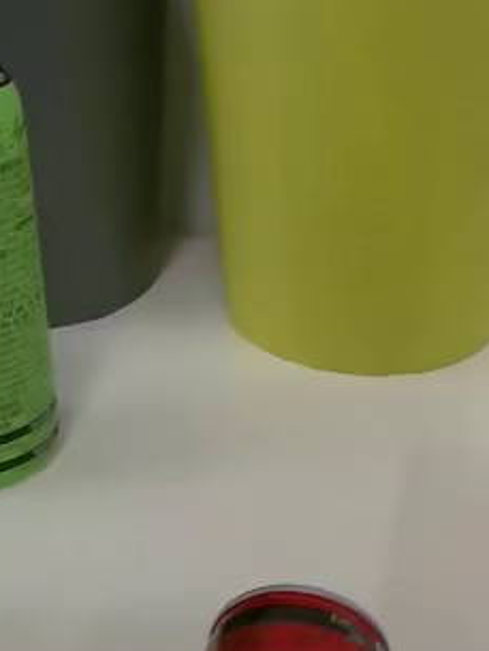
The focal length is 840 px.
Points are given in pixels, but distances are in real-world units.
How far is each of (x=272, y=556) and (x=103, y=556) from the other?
0.063m

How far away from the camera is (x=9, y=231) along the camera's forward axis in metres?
0.305

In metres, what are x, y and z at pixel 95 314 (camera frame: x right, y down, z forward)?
(-0.087, -0.006, 0.486)

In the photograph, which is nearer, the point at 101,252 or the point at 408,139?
the point at 408,139

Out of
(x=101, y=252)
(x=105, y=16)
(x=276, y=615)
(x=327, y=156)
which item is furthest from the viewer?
(x=101, y=252)

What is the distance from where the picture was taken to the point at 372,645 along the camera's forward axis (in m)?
0.219

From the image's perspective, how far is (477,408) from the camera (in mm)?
404

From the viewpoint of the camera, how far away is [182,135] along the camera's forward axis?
55.8cm

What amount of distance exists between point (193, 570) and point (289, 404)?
0.395 ft

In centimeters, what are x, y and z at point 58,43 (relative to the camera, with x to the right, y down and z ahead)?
(-8.9, -13.5, 39.9)

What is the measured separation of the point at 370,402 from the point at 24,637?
20.1 centimetres

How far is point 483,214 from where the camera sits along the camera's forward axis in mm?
402

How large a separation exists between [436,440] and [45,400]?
174 mm

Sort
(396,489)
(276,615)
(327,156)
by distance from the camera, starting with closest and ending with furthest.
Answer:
(276,615)
(396,489)
(327,156)

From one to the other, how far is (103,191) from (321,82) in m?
0.146

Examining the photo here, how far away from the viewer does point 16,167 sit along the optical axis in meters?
0.300

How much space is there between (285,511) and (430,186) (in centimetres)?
16.1

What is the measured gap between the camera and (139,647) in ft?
0.894

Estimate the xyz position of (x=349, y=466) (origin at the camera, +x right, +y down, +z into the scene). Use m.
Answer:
(0.045, 0.061, 0.362)

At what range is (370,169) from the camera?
0.380 m

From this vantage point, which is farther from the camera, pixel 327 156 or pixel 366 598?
pixel 327 156

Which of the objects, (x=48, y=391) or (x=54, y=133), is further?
(x=54, y=133)

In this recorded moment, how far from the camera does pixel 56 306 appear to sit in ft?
1.541
